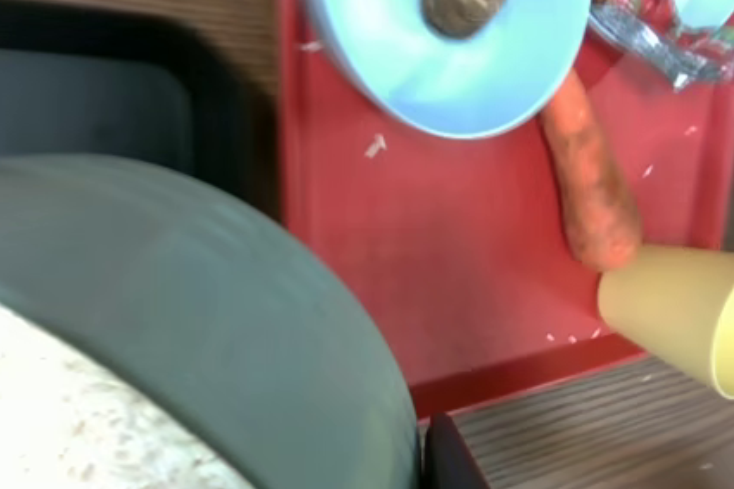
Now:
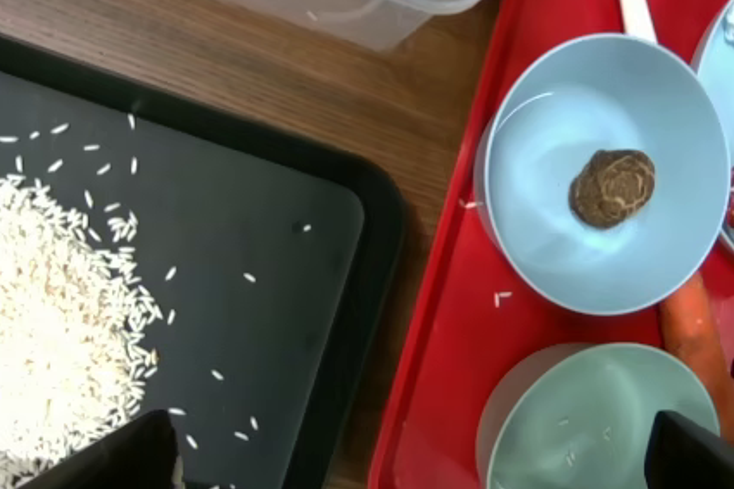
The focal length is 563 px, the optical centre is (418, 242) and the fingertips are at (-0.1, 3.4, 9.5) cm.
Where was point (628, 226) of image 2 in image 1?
[492, 28]
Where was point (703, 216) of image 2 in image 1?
out of view
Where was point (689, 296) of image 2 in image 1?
[567, 89]
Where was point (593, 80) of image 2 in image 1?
out of view
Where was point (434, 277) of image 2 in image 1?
[296, 145]
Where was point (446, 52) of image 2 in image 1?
out of view
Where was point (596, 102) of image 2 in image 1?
out of view
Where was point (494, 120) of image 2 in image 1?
out of view
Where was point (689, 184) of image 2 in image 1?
out of view
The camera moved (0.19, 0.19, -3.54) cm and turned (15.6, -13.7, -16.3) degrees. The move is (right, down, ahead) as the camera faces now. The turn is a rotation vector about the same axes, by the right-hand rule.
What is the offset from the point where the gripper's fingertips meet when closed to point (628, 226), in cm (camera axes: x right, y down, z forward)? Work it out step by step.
In image 1: (492, 28)
Lens distortion: small
Without the rotation = (492, 28) rotated by (-15.6, 13.7, 16.3) degrees = (664, 229)
Shift in x = 664 - 628 = 36 px
Pixels from centre = 664 - 418 = 246 px
Depth = (focal length × move right - pixels from centre × move ahead) / shift = (563 × 0.19 - 246 × (-3.54)) / 36 = (106.97 - (-870.84)) / 36 = 977.81 / 36 = 27.2 cm
Right of the camera = (x - centre x) × depth / focal length = (628 - 418) × 27.2 / 563 = 10.1 cm
Down from the camera = (y - centre y) × depth / focal length = (226 - 242) × 27.2 / 563 = -0.8 cm
Offset = (right, down, depth) - fingertips = (10.1, -0.8, 27.2) - (-0.1, 3.4, 9.5) = (10.2, -4.2, 17.7) cm
Between the fingers? no
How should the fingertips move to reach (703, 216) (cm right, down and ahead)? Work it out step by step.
In image 1: out of view, so can't triangulate
Depth ≈ 25.7 cm
Right of the camera = (x - centre x) × depth / focal length = (703 - 418) × 25.7 / 563 = 13.0 cm
Down from the camera = (y - centre y) × depth / focal length = (216 - 242) × 25.7 / 563 = -1.2 cm
Offset = (right, down, depth) - fingertips = (13.0, -1.2, 25.7) - (-0.1, 3.4, 9.5) = (13.1, -4.6, 16.2) cm
Between the fingers? no
